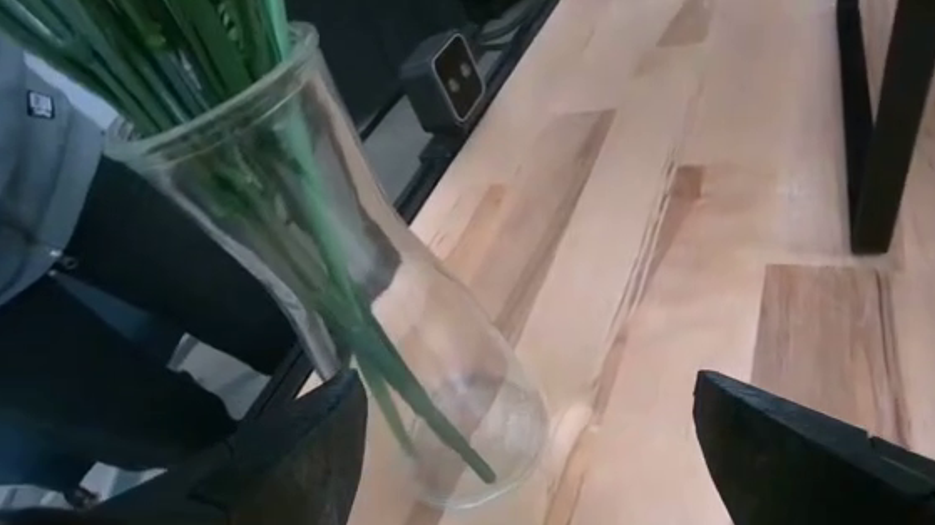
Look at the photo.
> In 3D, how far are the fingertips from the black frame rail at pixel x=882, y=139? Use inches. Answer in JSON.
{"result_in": 5.4}
